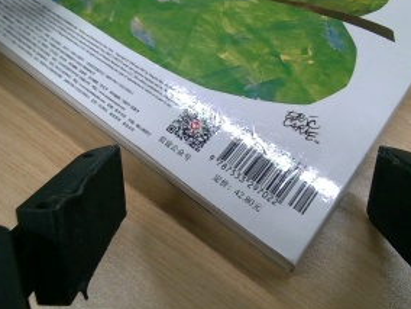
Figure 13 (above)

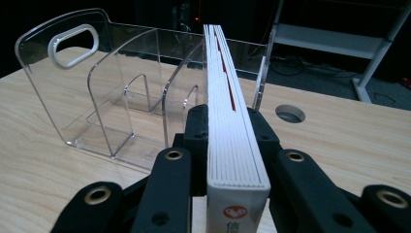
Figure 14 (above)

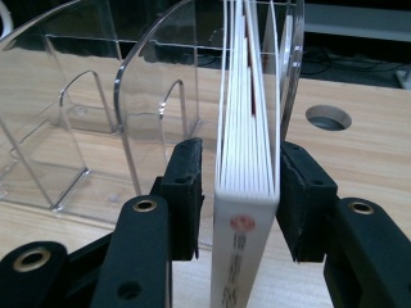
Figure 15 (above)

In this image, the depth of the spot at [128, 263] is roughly 5.4 centimeters.
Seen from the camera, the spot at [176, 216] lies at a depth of 7.8 centimeters.
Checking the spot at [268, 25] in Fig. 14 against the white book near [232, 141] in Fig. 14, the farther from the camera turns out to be the spot at [268, 25] in Fig. 14.
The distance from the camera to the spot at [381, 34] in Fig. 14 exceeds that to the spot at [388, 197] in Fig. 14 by 137.6 centimeters.
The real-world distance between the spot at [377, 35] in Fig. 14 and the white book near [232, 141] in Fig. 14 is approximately 189.9 centimeters.
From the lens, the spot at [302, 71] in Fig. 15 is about 171.1 centimeters away.
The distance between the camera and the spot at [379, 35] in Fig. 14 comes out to 143.9 centimeters.
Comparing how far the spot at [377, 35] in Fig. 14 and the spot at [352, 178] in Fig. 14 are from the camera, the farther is the spot at [377, 35] in Fig. 14.
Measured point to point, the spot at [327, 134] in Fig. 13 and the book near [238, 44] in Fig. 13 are 5.4 centimeters apart.
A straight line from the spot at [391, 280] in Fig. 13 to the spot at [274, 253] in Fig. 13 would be 3.9 centimeters long.
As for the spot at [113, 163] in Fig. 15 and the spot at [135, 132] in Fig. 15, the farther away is the spot at [113, 163] in Fig. 15.
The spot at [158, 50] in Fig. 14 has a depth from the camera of 31.3 centimeters.
